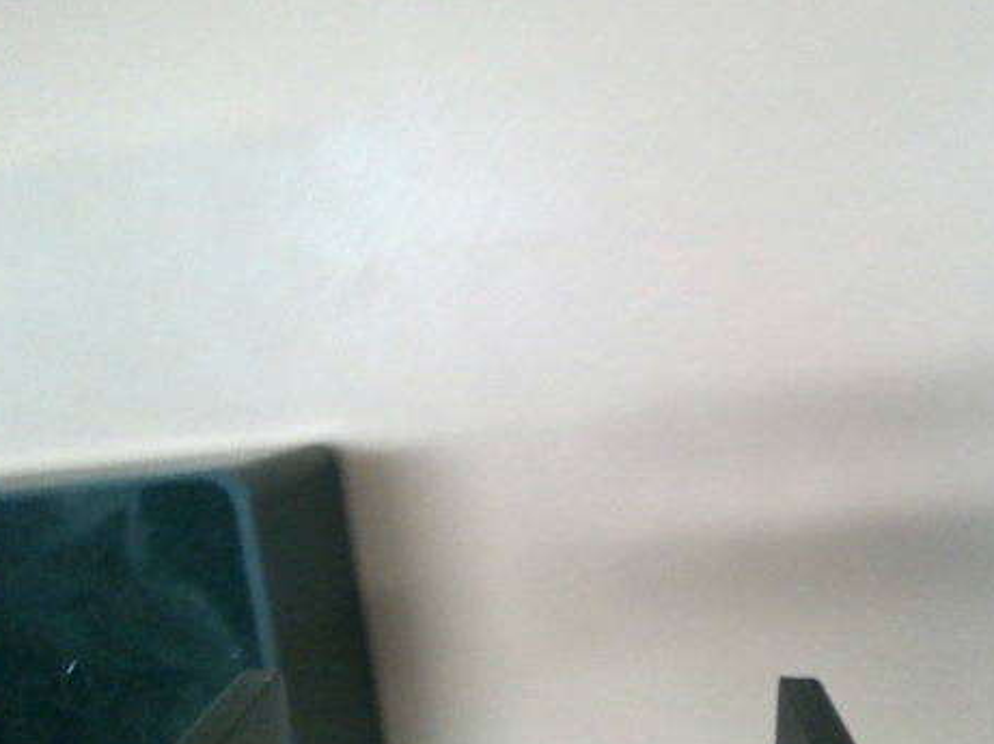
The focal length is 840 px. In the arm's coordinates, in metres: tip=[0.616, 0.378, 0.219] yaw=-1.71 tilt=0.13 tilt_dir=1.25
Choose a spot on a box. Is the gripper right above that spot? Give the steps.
Box: pixel (322, 673)
Where the gripper would land: (630, 480)
Offset right in the picture ≈ -0.122 m
Offset up in the picture ≈ -0.069 m
Picture right, in the arm's axes = (cos(yaw), sin(yaw)) = (cos(-1.71), sin(-1.71)) = (-0.139, -0.990)
Picture up, in the arm's axes = (-sin(yaw), cos(yaw)) = (0.990, -0.139)
Move = offset right × picture right + offset up × picture up = -0.122 × (-0.139, -0.990) + (-0.069) × (0.990, -0.139) = (-0.051, 0.130) m
Target = tip + move = (0.616, 0.378) + (-0.051, 0.130) = (0.565, 0.508) m
Length of the move = √((-0.051)² + 0.130²) = 0.140 m
Lined up (within 0.02 m)? 0.140 ≥ 0.02, so no
